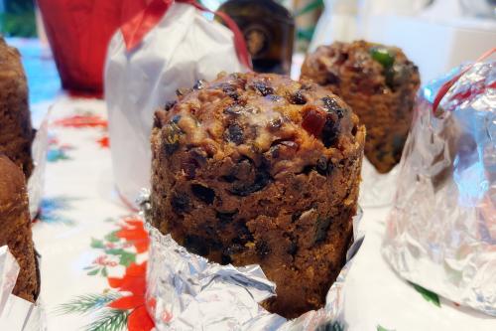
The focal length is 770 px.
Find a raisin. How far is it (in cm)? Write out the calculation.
Position in the image: (253, 186)
Edge pixels: (234, 194), (269, 173)
Span in pixels = √((269 − 234)² + (194 − 173)²) = 41 px
Actual span ≈ 1.9 cm
Distance from the camera = focal length × actual span ÷ span in pixels = 770 × 1.9 ÷ 41 = 35.7 cm
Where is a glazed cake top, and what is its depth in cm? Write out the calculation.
Position in the image: (260, 120)
Edge pixels: (157, 114), (357, 128)
Span in pixels = √((357 − 157)² + (128 − 114)²) = 200 px
Actual span ≈ 9.8 cm
Distance from the camera = focal length × actual span ÷ span in pixels = 770 × 9.8 ÷ 200 = 37.7 cm
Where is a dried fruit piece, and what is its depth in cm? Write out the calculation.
Position in the image: (172, 137)
Edge pixels: (170, 154), (173, 119)
Span in pixels = √((173 − 170)² + (154 − 119)²) = 35 px
Actual span ≈ 1.7 cm
Distance from the camera = focal length × actual span ÷ span in pixels = 770 × 1.7 ÷ 35 = 37.4 cm
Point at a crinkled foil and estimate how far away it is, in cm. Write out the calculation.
Position in the image: (221, 292)
Edge pixels: (148, 278), (338, 312)
Span in pixels = √((338 − 148)² + (312 − 278)²) = 193 px
Actual span ≈ 9.4 cm
Distance from the camera = focal length × actual span ÷ span in pixels = 770 × 9.4 ÷ 193 = 37.5 cm
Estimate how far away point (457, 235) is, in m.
0.436
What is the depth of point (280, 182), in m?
0.363
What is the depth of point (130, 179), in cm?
52.9
